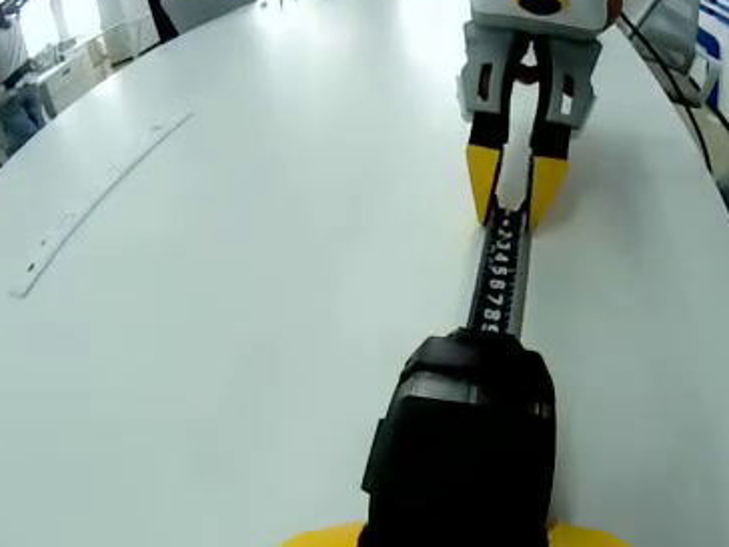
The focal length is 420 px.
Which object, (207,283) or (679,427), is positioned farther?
(207,283)

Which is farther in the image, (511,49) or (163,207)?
(163,207)

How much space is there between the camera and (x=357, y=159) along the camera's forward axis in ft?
1.135

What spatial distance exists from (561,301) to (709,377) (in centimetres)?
9.7

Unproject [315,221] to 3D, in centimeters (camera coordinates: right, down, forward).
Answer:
(-3.5, -3.6, 29.3)

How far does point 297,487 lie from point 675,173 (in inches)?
14.91

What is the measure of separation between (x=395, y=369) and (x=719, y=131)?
298.1 cm

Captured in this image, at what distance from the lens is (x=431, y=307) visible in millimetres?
227

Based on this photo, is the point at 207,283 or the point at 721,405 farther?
the point at 207,283

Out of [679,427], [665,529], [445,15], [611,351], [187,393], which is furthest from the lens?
[445,15]

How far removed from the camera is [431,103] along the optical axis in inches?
16.30

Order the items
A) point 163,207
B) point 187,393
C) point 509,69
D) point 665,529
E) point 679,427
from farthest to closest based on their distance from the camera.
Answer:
point 163,207, point 509,69, point 187,393, point 679,427, point 665,529

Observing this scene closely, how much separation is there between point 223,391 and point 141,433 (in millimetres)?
57

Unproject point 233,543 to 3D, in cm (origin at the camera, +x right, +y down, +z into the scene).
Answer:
(-6.6, 11.4, 15.5)

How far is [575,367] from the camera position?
0.616 feet

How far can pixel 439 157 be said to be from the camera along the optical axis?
1.089ft

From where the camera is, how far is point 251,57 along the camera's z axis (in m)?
0.665

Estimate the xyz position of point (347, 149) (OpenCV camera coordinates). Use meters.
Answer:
(-0.018, -0.108, 0.360)

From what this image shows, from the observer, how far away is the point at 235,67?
2.088ft

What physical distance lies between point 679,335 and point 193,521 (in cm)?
27.5

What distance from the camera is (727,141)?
6.009 feet

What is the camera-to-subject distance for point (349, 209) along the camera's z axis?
297 millimetres

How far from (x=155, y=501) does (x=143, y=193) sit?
0.301 meters
